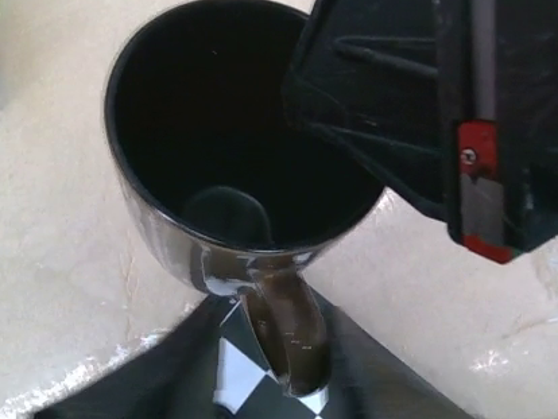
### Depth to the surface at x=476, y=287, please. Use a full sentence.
The distance from the camera to the surface at x=476, y=287 is 323 millimeters.

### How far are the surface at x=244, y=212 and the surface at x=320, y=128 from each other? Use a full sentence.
The real-world distance between the surface at x=244, y=212 and the surface at x=320, y=128 is approximately 78 millimeters.

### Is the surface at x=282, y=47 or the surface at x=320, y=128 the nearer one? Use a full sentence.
In the depth comparison of the surface at x=282, y=47 and the surface at x=320, y=128, the closer one is the surface at x=320, y=128.

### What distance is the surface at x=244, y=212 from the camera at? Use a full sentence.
From the lens, the surface at x=244, y=212 is about 194 millimeters away.

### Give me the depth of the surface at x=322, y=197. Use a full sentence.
In this image, the depth of the surface at x=322, y=197 is roughly 162 millimeters.

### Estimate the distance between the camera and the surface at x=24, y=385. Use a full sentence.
The surface at x=24, y=385 lies at roughly 285 millimeters from the camera.

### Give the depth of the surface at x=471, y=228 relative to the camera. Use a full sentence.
Relative to the camera, the surface at x=471, y=228 sits at a depth of 69 millimeters.

